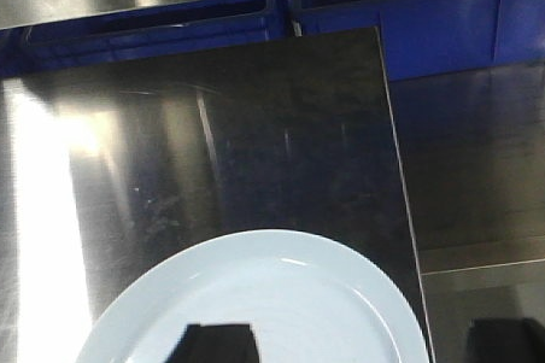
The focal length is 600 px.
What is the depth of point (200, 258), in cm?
34.6
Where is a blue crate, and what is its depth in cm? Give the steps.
Position in the image: (175, 39)
Endpoints: (23, 49), (287, 13)
Apparent size = sqrt((287 - 23)^2 + (49 - 13)^2) = 266 px
True size: about 40.6 cm
Depth = focal length * true size / apparent size = 600 * 40.6 / 266 = 91.6 cm
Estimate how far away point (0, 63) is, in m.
0.893
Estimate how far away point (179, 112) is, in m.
0.459
